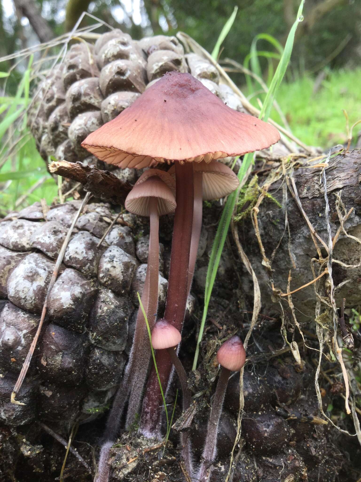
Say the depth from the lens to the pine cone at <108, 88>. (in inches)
5.2 in.
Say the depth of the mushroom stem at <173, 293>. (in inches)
4.4 in.
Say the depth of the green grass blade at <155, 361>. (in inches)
3.9 in.
